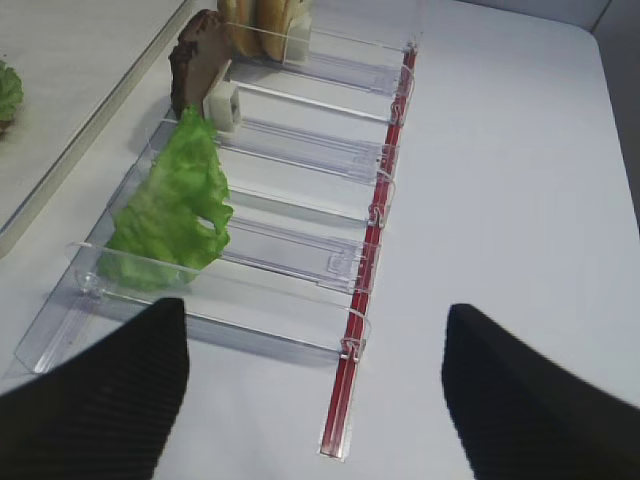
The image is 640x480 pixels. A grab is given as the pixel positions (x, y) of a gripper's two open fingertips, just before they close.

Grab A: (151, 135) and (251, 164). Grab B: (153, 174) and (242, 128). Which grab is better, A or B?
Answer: A

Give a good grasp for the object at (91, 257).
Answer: [[166, 136], [234, 227]]

